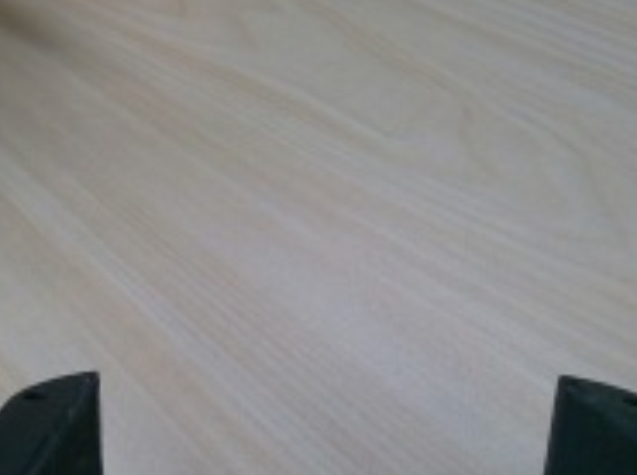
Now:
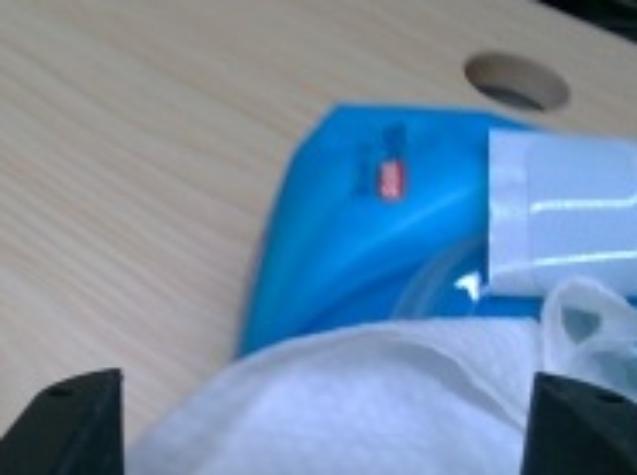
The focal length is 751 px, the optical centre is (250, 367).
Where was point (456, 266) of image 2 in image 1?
out of view
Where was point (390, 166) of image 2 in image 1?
out of view
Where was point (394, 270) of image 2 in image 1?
out of view
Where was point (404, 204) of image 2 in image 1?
out of view
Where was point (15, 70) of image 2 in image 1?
out of view
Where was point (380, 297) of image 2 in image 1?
out of view
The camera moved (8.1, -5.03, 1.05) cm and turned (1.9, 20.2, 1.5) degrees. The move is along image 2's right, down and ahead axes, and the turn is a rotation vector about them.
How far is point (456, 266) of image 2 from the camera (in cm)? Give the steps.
Match in image 1: out of view, so can't triangulate
Depth by eye: about 14.6 cm
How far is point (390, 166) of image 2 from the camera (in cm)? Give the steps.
Match in image 1: out of view, so can't triangulate
Depth by eye: about 16.8 cm
